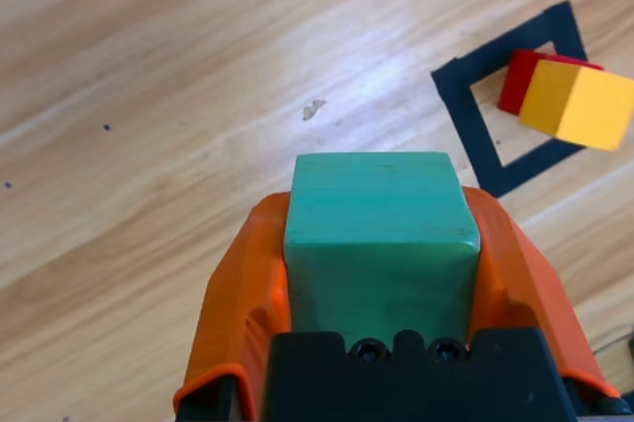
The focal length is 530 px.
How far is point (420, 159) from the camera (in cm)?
13.7
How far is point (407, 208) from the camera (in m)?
0.12
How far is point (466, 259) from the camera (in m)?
0.11
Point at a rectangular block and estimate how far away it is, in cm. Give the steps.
Position in the image: (381, 230)
Edge pixels: (285, 251), (479, 248)
Size in pixels = sqrt((479 - 285)^2 + (251 - 248)^2) = 194 px
Physical size: about 4.1 cm
Depth = focal length * physical size / size in pixels = 530 * 4.1 / 194 = 11.2 cm
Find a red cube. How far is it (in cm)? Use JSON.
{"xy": [523, 62], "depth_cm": 32.6}
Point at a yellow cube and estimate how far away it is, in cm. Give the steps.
Position in the image: (583, 106)
Edge pixels: (529, 90), (631, 119)
Size in pixels = sqrt((631 - 529)^2 + (119 - 90)^2) = 106 px
Physical size: about 5.6 cm
Depth = focal length * physical size / size in pixels = 530 * 5.6 / 106 = 28.0 cm
